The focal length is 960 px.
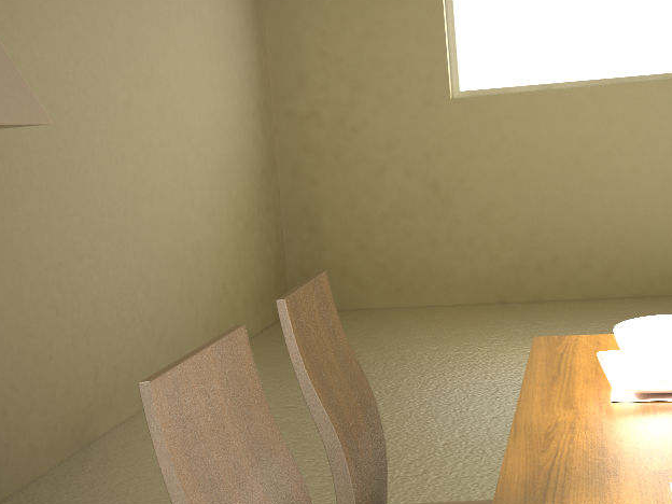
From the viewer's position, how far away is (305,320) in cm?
195

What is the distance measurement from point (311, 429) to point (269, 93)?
344 centimetres

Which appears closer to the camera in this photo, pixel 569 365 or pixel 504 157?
pixel 569 365

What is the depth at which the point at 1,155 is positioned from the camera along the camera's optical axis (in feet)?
13.0

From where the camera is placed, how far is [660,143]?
6559 millimetres

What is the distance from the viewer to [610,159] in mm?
6666

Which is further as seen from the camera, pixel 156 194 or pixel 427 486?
pixel 156 194

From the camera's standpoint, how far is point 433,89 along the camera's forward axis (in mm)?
6924

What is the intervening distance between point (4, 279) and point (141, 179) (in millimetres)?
1313

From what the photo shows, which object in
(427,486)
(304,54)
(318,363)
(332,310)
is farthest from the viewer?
(304,54)

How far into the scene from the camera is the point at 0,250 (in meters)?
3.95

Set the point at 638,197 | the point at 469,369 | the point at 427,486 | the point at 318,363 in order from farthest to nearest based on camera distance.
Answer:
the point at 638,197 → the point at 469,369 → the point at 427,486 → the point at 318,363

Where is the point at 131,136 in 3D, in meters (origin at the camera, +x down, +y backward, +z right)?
(-0.61, -5.06, -1.06)

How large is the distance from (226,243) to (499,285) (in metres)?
2.07

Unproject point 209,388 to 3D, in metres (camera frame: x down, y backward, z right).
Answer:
(0.20, -1.45, -0.19)

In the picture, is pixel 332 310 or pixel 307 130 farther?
pixel 307 130

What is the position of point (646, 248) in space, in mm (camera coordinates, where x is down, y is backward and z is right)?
(-23, -6685, 2216)

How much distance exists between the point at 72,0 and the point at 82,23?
121 mm

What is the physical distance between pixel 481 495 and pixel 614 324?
283 centimetres

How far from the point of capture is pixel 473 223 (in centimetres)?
698

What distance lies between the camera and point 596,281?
6.81m

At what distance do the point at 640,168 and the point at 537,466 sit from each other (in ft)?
18.2

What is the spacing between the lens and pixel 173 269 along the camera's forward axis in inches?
216
